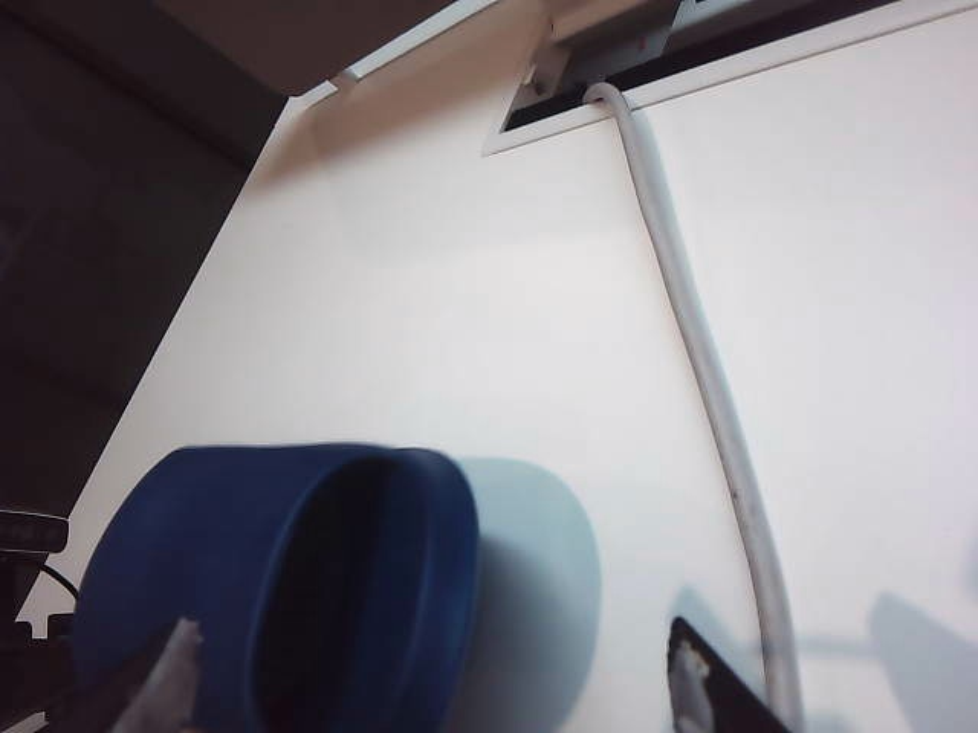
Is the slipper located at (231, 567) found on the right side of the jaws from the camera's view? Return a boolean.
false
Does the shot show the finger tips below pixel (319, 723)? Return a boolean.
false
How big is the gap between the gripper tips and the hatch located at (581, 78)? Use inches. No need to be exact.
roughly 14 inches
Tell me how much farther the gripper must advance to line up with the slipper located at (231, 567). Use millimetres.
roughly 85 millimetres
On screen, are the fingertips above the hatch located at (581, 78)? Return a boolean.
false
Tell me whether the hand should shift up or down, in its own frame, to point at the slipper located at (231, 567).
down
